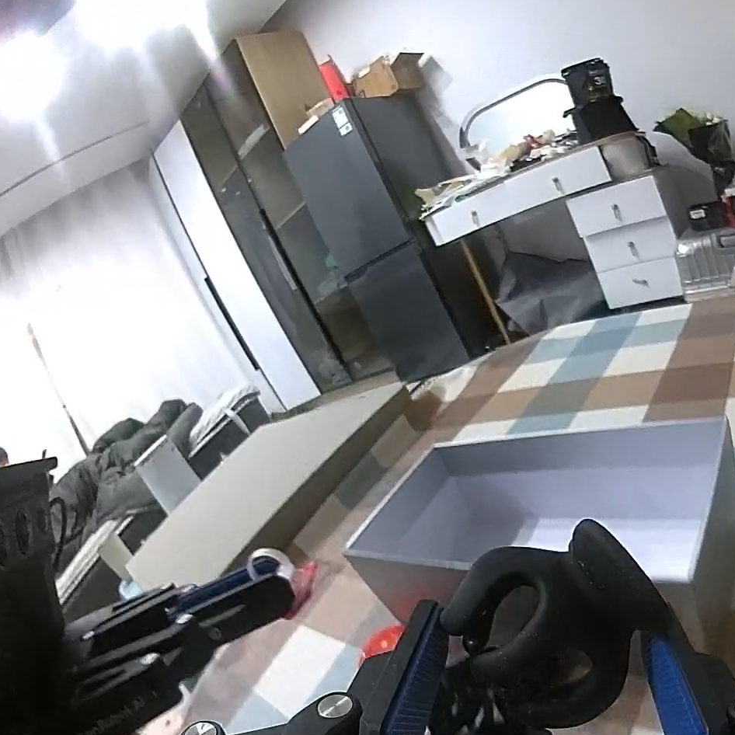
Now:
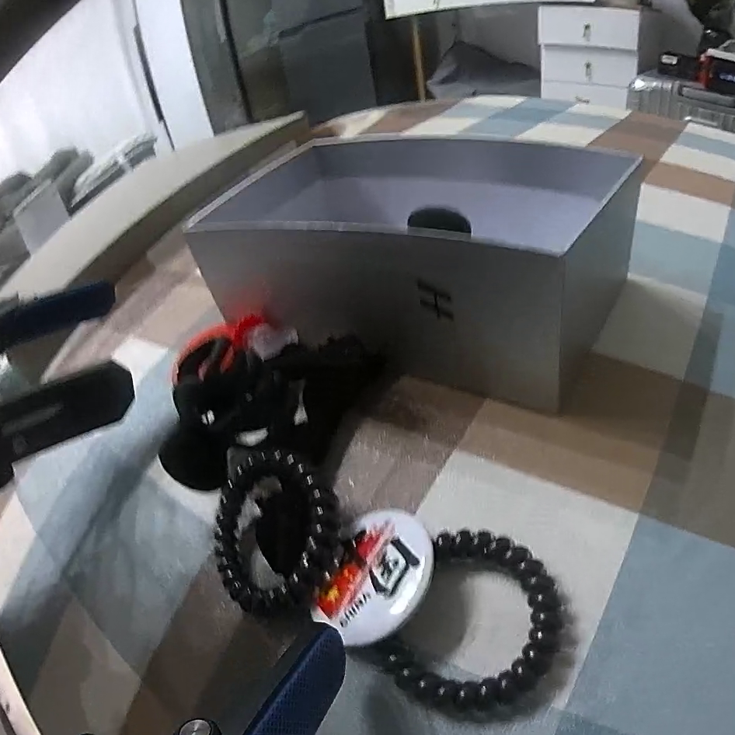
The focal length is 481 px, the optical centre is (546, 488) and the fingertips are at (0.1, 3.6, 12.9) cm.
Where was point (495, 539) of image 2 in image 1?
out of view
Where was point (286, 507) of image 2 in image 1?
out of view
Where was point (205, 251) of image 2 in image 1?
[365, 567]
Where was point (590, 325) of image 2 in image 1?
[724, 583]
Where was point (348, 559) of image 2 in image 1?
out of view
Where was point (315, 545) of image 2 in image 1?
out of view
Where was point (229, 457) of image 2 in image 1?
out of view
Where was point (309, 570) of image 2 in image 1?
out of view
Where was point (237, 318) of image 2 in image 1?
[410, 623]
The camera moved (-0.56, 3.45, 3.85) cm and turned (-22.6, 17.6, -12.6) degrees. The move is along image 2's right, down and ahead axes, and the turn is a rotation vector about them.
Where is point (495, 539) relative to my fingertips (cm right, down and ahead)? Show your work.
Same point in image 1: out of view, so can't triangulate
Depth by eye ≈ 13.5 cm
Right of the camera = (x - centre x) · depth / focal length = (495 - 546) · 13.5 / 481 = -1.4 cm
Down from the camera = (y - centre y) · depth / focal length = (539 - 488) · 13.5 / 481 = 1.4 cm
Offset = (right, down, depth) - fingertips = (-1.4, 1.4, 13.5) - (0.1, 3.6, 12.9) = (-1.5, -2.2, 0.6) cm
Between the fingers? no
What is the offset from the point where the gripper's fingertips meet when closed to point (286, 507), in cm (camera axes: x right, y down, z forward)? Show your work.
Same point in image 1: out of view, so can't triangulate
Depth by eye ≈ 13.4 cm
Right of the camera ≈ -8.1 cm
Down from the camera ≈ 0.6 cm
Offset = (right, down, depth) - fingertips = (-8.1, 0.6, 13.4) - (0.1, 3.6, 12.9) = (-8.2, -3.0, 0.5) cm
Between the fingers? no
